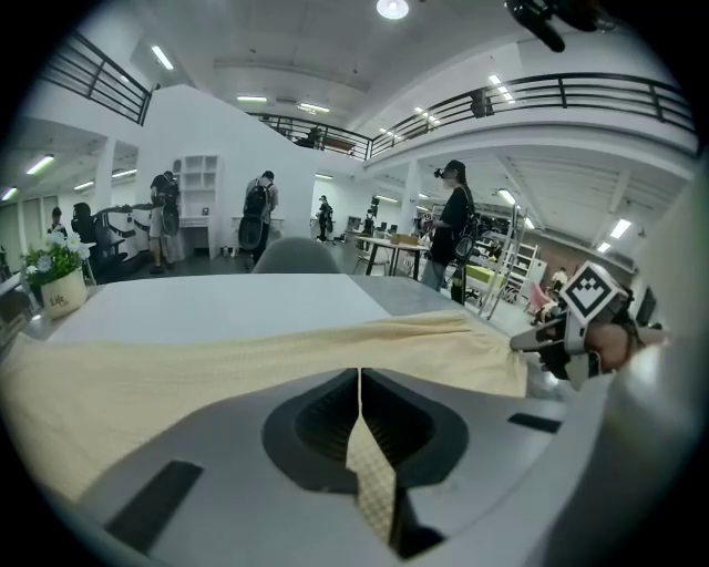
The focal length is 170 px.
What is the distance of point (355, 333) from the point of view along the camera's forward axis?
0.229m

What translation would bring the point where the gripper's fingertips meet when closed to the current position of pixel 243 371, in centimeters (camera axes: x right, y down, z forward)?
(-13.5, 4.3, 4.1)

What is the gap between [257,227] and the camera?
6.565 feet

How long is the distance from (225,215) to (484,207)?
179.52 inches

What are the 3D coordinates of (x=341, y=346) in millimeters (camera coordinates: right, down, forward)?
(-21, 80, 210)

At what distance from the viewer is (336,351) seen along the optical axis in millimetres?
201

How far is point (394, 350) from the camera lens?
21.4 cm

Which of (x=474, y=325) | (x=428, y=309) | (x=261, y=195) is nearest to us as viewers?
(x=474, y=325)

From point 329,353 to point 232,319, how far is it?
173 millimetres

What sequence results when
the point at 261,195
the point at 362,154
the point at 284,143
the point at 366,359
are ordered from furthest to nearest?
1. the point at 362,154
2. the point at 284,143
3. the point at 261,195
4. the point at 366,359

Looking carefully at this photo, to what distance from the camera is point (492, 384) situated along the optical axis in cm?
16.7

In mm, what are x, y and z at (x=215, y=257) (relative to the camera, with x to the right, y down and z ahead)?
(-2681, -508, 2563)

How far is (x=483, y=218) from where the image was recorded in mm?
2057

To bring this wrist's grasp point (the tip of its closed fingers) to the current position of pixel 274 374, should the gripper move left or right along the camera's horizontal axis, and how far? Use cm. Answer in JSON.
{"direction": "left", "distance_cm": 9.9}

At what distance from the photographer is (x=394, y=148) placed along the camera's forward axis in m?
3.236

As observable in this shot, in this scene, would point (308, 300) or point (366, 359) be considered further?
point (308, 300)

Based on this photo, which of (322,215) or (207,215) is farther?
(322,215)

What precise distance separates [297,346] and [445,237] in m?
1.426

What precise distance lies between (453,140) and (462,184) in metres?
1.811

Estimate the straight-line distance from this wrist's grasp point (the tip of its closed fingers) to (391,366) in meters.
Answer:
0.099

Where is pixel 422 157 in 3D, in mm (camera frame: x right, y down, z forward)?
(1250, -2469, 2678)

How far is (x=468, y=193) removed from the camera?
3.758ft

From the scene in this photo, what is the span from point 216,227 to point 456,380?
3.891 meters

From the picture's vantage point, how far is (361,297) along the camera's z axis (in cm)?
38.4

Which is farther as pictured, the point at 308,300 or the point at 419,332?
the point at 308,300

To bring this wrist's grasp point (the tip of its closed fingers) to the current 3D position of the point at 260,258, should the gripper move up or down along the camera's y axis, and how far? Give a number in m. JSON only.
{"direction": "up", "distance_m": 0.157}

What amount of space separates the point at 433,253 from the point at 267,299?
1.396 metres
